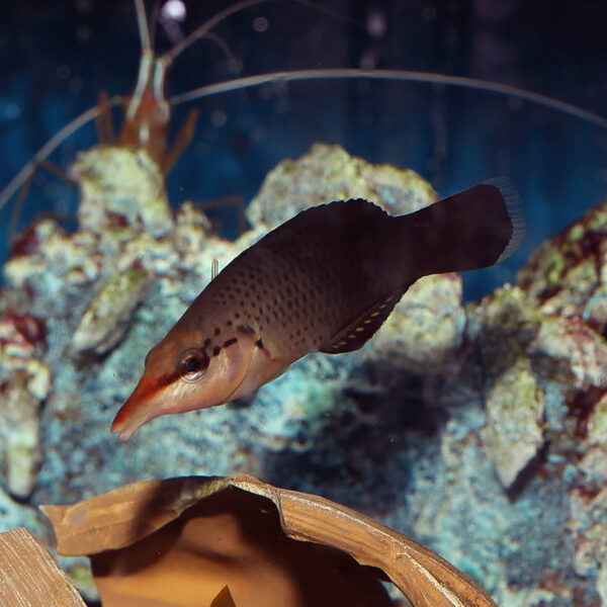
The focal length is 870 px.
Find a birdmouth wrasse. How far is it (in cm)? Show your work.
Location: (315, 295)
Edges: (111, 426), (512, 189)
Size in the image = √((512 - 111)² + (426 - 189)²) = 466 px
True size ≈ 12.5 cm
Depth = focal length × true size / size in the image = 870 × 12.5 / 466 = 23.3 cm
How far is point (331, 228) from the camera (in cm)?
23.5
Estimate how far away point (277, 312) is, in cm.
22.8
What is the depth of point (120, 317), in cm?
33.9
